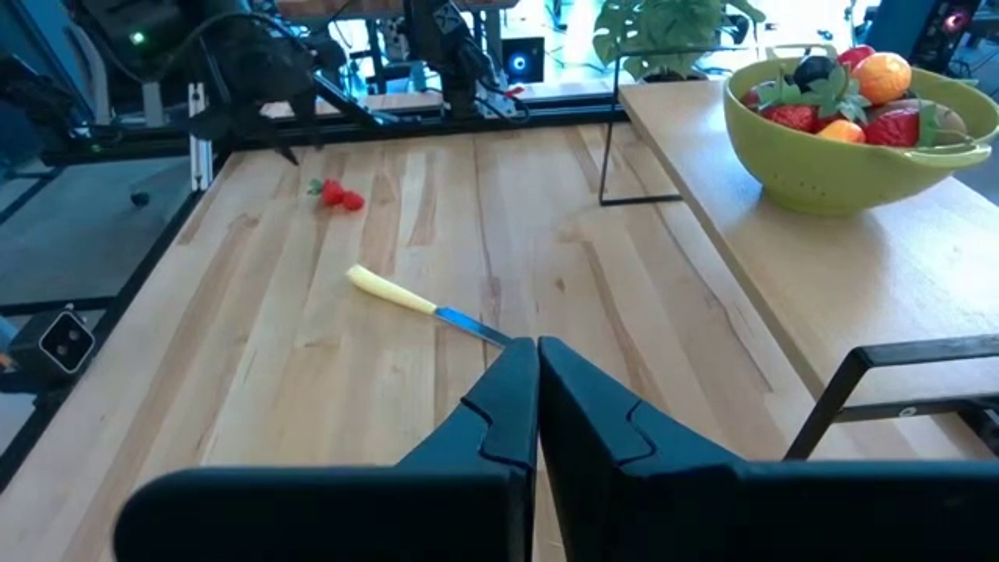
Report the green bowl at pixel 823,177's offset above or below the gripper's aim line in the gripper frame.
You need 1 cm up.
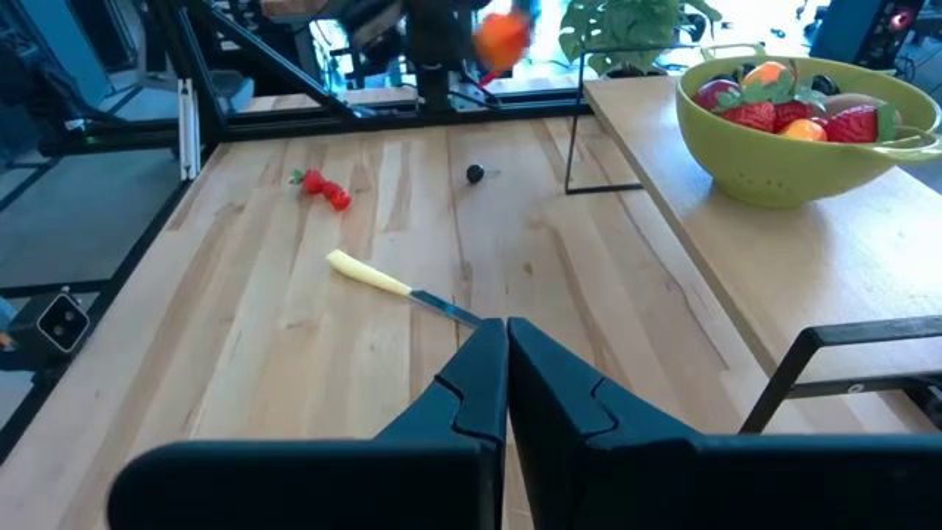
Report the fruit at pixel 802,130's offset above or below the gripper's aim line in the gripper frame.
You need 3 cm up.
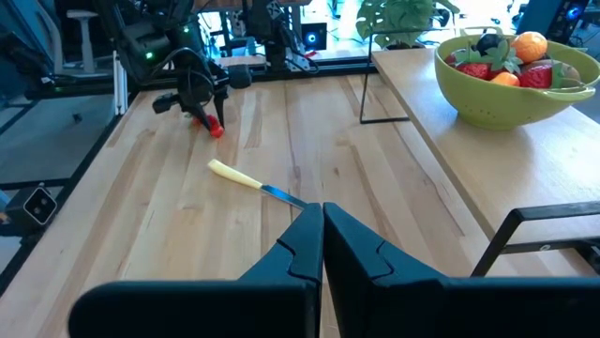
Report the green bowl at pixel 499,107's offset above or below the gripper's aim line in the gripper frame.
You need 1 cm up.
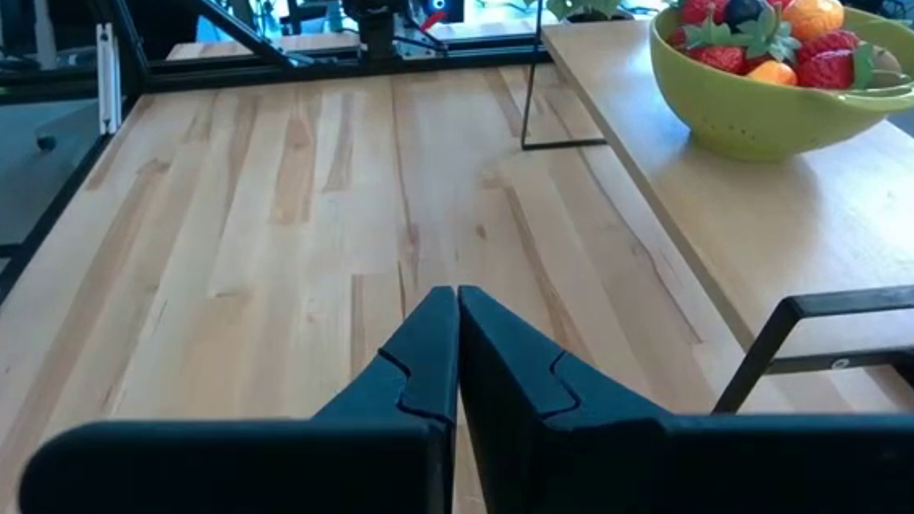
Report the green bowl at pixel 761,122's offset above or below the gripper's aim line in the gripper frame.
You need 1 cm up.
